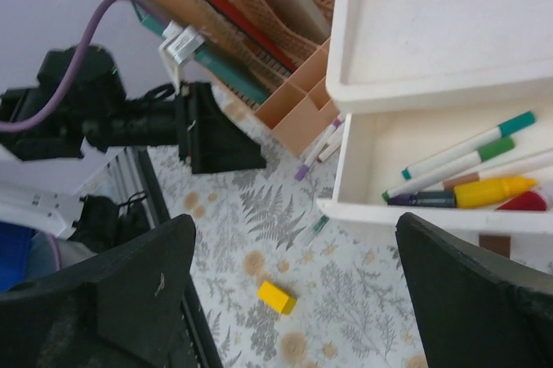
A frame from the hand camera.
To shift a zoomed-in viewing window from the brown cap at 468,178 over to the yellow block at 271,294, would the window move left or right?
left
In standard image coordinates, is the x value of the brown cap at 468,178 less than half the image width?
no
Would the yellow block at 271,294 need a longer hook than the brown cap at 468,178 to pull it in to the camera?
yes
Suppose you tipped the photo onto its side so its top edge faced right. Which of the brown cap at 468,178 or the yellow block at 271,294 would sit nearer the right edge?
the brown cap
